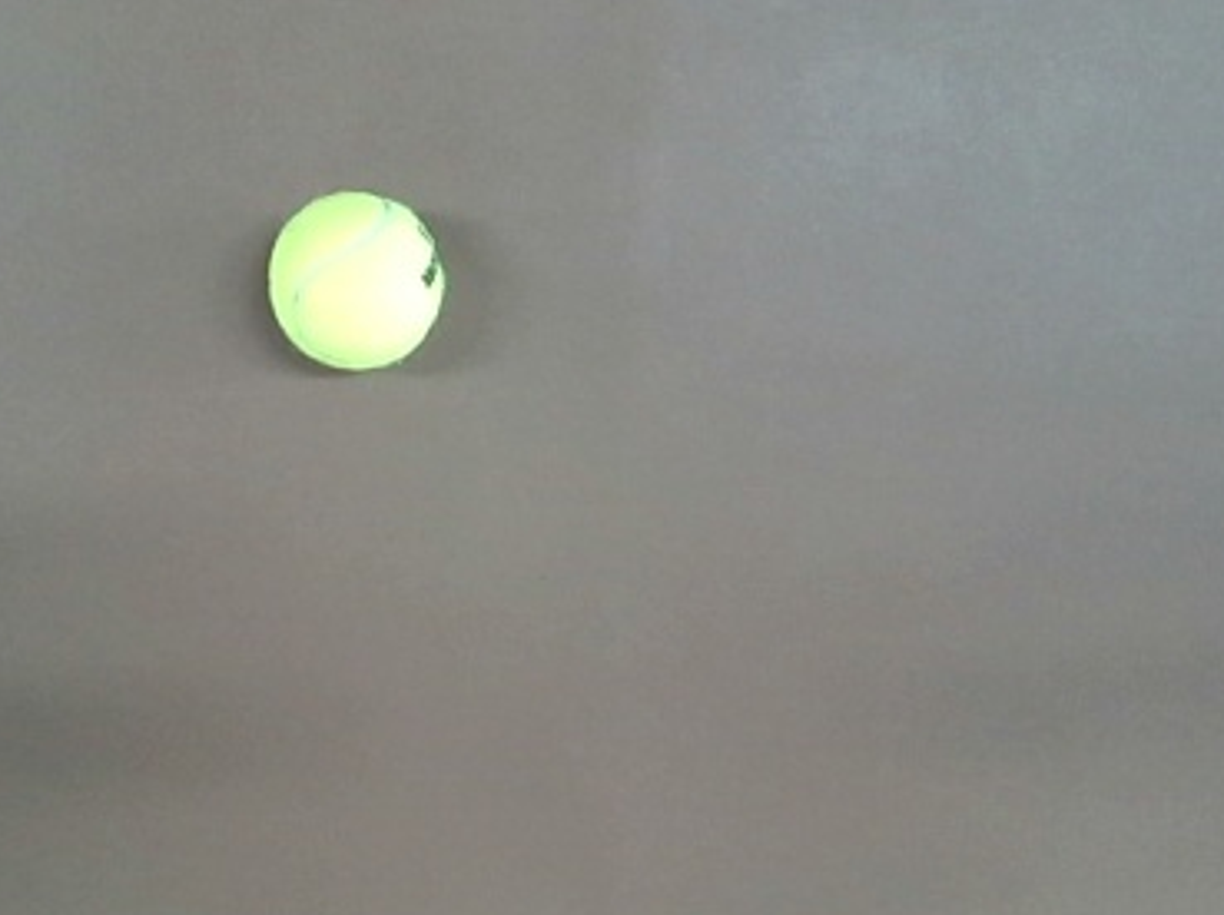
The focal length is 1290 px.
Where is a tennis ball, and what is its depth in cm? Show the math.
Position in the image: (356, 266)
Edge pixels: (356, 193), (356, 369)
Apparent span = 369 - 193 = 176 px
True span ~ 6.6 cm
Depth = focal length * true span / apparent span = 1290 * 6.6 / 176 = 48.4 cm
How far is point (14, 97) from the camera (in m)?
0.516
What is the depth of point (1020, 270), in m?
0.552
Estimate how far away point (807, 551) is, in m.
0.568
